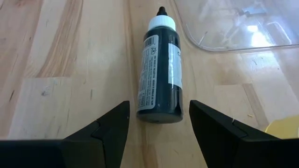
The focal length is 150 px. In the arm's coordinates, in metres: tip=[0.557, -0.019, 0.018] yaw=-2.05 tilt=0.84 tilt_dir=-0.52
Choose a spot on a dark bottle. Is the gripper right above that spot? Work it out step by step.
Dark bottle: at (159, 74)
Where the gripper would land: (163, 109)
Offset right in the image ≈ -0.004 m
Offset up in the image ≈ 0.021 m
Image right, in the arm's axes = (cos(yaw), sin(yaw)) = (cos(-2.05), sin(-2.05)) = (-0.461, -0.887)
Image up, in the arm's axes = (-sin(yaw), cos(yaw)) = (0.887, -0.461)
Move = offset right * image right + offset up * image up = -0.004 * (-0.461, -0.887) + 0.021 * (0.887, -0.461) = (0.020, -0.006) m
New position = tip + move = (0.557, -0.019) + (0.020, -0.006) = (0.577, -0.025) m
Length of the move = sqrt(0.020^2 + (-0.006)^2) = 0.021 m
Lined up (within 0.02 m)? 0.021 >= 0.02, so no
